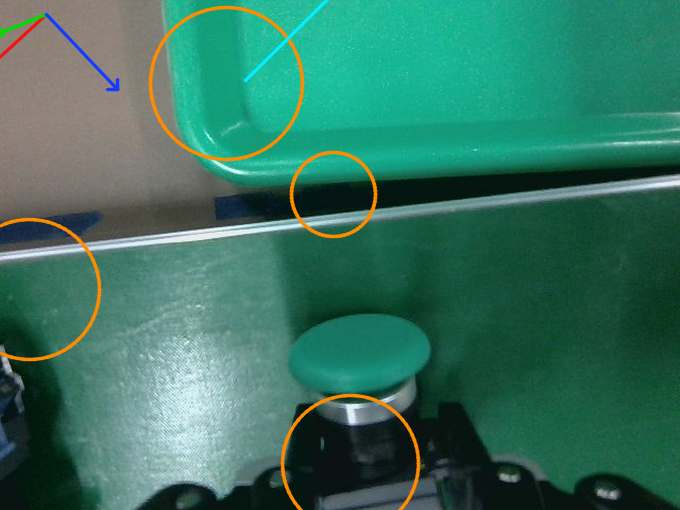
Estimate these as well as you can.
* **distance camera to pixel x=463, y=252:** 15 cm
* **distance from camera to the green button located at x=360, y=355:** 13 cm
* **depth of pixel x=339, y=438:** 13 cm
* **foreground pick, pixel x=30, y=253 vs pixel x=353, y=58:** pixel x=30, y=253
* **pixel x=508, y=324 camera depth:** 15 cm
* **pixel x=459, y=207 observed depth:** 15 cm
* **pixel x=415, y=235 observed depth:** 15 cm
